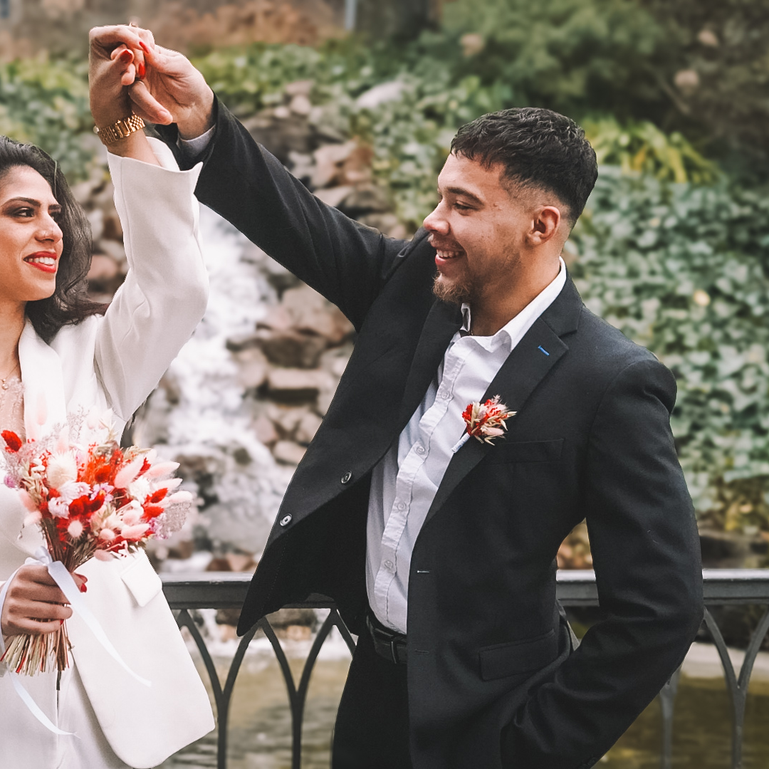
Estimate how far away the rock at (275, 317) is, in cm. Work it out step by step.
Edges: (257, 322), (294, 322)
True size ~ 27.3 cm
Apparent size = 294 - 257 = 37 px
Focal length ~ 1010 px
Distance = focal length * true size / apparent size = 1010 * 27.3 / 37 = 745.2 cm
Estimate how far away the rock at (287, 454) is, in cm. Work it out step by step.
Edges: (274, 444), (302, 458)
True size ~ 22.0 cm
Apparent size = sqrt((302 - 274)**2 + (458 - 444)**2) = 31 px
Distance = focal length * true size / apparent size = 1010 * 22.0 / 31 = 716.8 cm
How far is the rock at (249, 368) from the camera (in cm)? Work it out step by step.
Edges: (245, 348), (257, 387)
True size ~ 29.8 cm
Apparent size = sqrt((257 - 245)**2 + (387 - 348)**2) = 41 px
Distance = focal length * true size / apparent size = 1010 * 29.8 / 41 = 734.1 cm
